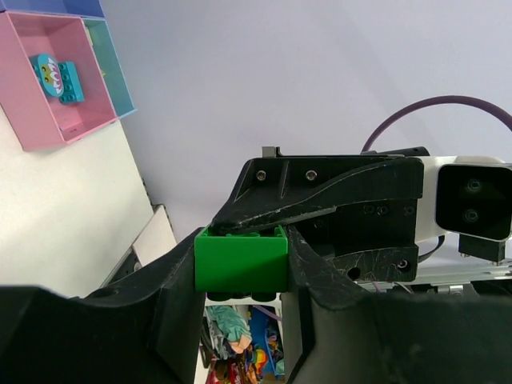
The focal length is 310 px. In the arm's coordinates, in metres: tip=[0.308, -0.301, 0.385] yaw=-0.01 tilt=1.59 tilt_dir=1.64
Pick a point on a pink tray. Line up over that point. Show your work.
Pink tray: at (43, 123)
Going straight down, the gripper lands at: (241, 232)
Gap right in the picture ~ 0.049 m (measured in the arm's xy plane; from this camera angle, the point appears left of the landing spot)
Gap up in the picture ~ 0.272 m
Picture right, in the arm's axes = (cos(yaw), sin(yaw)) = (cos(-0.01), sin(-0.01)) = (1.000, -0.010)
Picture up, in the arm's axes = (-sin(yaw), cos(yaw)) = (0.010, 1.000)
Move = gap right * picture right + gap up * picture up = 0.049 * (1.000, -0.010) + 0.272 * (0.010, 1.000) = (0.052, 0.272) m
Target = tip + move = (0.308, -0.301) + (0.052, 0.272) = (0.360, -0.029) m
Distance to move = sqrt(0.052**2 + 0.272**2) = 0.277 m
Lined up to begin with (within 0.02 m)? 0.277 >= 0.02, so no
